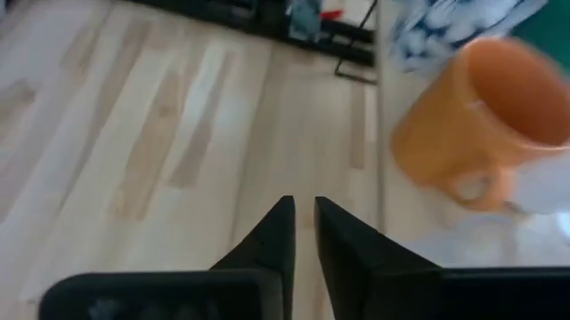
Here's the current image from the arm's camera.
The spot at 389,256 has a depth from the camera of 2.5 in.
The depth of the orange mug at 482,124 is 6.5 in.
The front-to-back separation from the spot at 541,27 back to the spot at 227,201 is 4.1 in.
